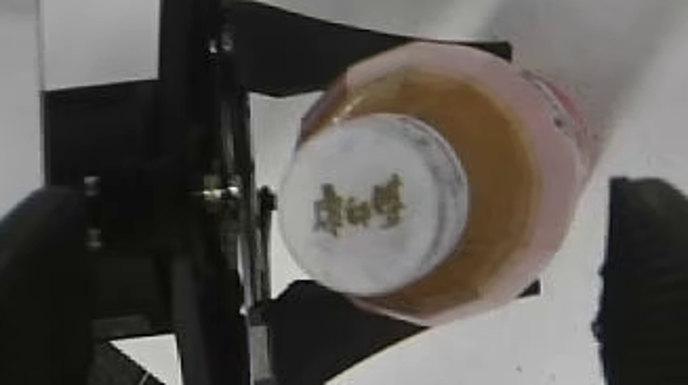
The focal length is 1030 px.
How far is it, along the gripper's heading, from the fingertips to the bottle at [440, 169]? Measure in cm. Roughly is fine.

4

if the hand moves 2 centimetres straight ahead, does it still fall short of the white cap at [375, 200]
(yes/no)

yes

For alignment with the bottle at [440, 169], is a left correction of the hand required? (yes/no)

no

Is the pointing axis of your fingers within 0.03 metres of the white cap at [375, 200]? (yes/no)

yes

